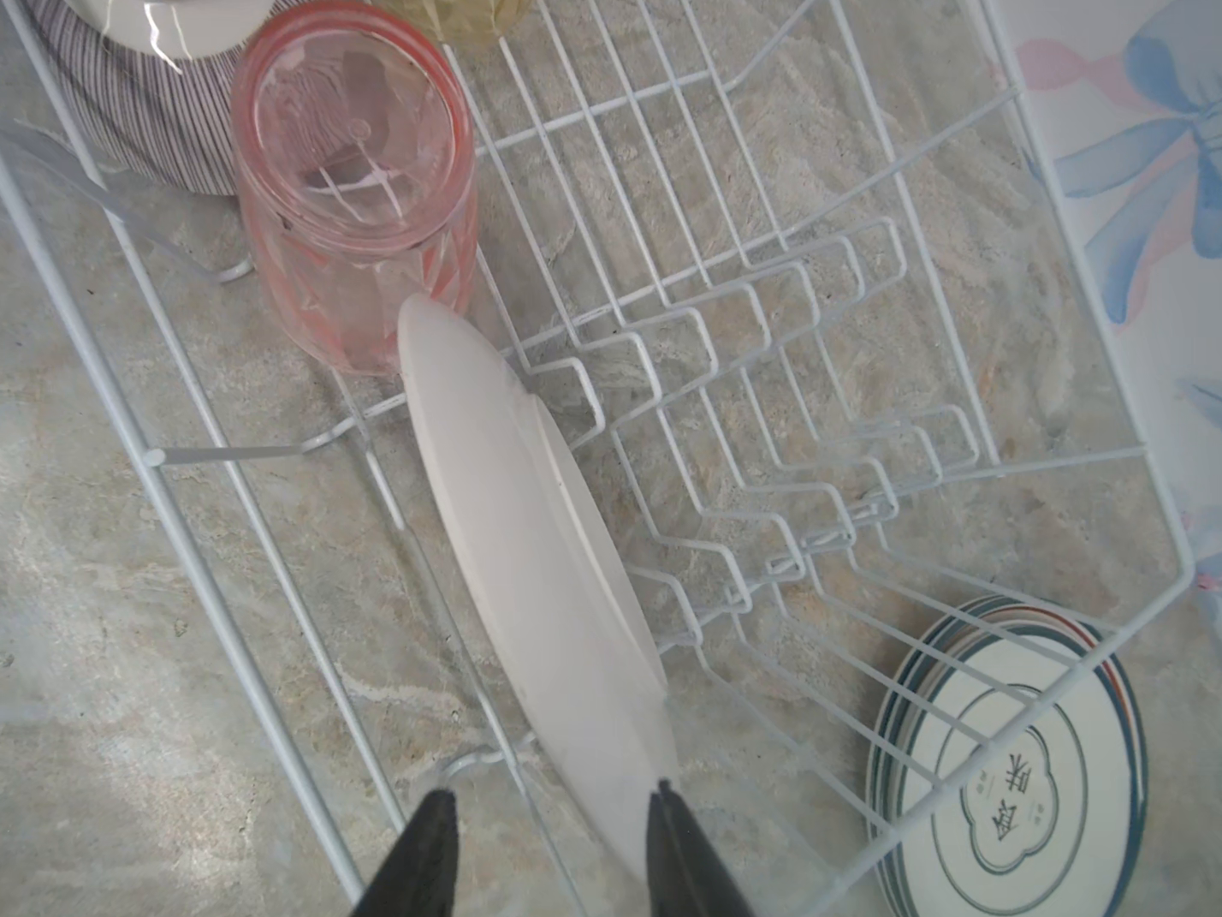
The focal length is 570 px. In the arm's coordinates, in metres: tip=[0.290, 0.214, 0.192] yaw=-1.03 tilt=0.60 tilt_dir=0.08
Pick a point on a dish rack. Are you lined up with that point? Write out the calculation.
Dish rack: at (797, 467)
Spot straight below the gripper: (432, 637)
Offset right in the image ~ 0.200 m
Offset up in the image ~ 0.078 m
Image right, in the arm's axes = (cos(yaw), sin(yaw)) = (cos(-1.03), sin(-1.03)) = (0.515, -0.857)
Image up, in the arm's axes = (-sin(yaw), cos(yaw)) = (0.857, 0.515)
Move = offset right * image right + offset up * image up = 0.200 * (0.515, -0.857) + 0.078 * (0.857, 0.515) = (0.170, -0.131) m
New position = tip + move = (0.290, 0.214) + (0.170, -0.131) = (0.460, 0.083) m
Length of the move = sqrt(0.170**2 + (-0.131)**2) = 0.215 m
Lined up (within 0.02 m)? 0.215 >= 0.02, so no
